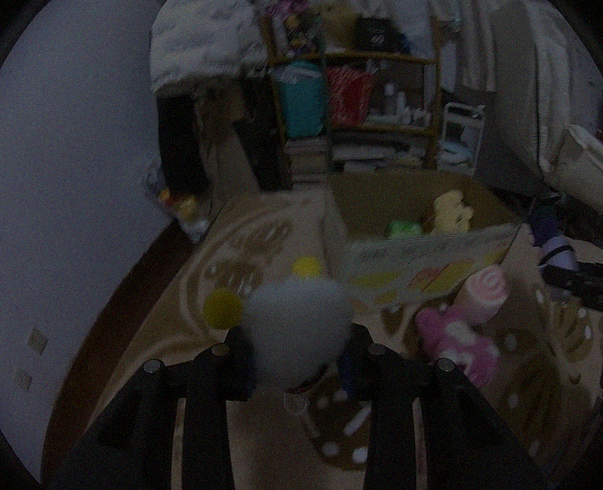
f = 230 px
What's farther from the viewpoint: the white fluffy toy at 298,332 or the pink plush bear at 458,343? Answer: pink plush bear
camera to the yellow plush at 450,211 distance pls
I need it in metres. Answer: 0.293
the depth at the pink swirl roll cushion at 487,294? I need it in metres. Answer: 0.199
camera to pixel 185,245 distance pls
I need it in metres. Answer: 1.164
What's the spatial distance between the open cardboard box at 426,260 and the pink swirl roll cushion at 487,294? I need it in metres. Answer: 0.100
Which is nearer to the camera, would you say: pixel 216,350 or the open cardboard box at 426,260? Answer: pixel 216,350
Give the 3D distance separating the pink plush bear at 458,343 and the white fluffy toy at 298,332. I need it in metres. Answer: 0.193
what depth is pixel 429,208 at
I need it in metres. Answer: 0.329
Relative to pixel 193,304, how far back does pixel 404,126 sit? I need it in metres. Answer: 0.506
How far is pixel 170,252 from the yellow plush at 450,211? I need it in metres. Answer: 1.240
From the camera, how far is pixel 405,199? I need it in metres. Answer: 0.321
